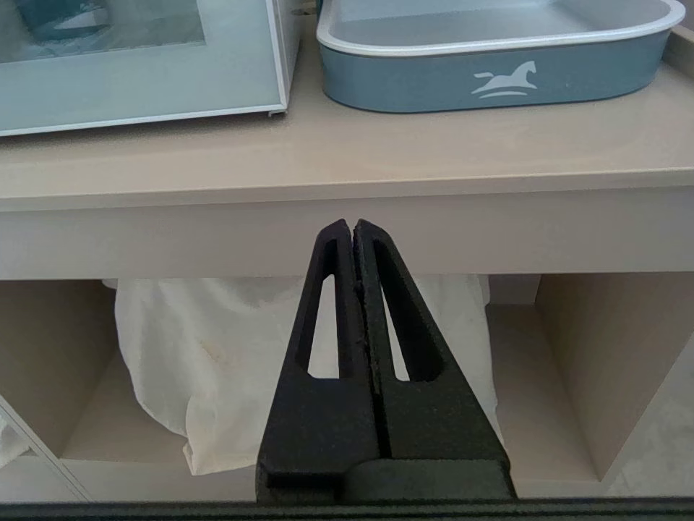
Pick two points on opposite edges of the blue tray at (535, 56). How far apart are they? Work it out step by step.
Physical size ≈ 31.4 cm
Edge pixels: (321, 56), (662, 56)
Size in pixels = 662 − 321 = 341 px
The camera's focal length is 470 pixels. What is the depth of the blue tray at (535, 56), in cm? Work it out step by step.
Depth = focal length × physical size ÷ size in pixels = 470 × 31.4 ÷ 341 = 43.3 cm
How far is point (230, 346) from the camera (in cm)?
64.9
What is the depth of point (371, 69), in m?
0.430
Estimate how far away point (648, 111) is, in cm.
40.7
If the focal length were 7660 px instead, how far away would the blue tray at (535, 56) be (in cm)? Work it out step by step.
Depth = focal length × physical size ÷ size in pixels = 7660 × 31.4 ÷ 341 = 705.3 cm
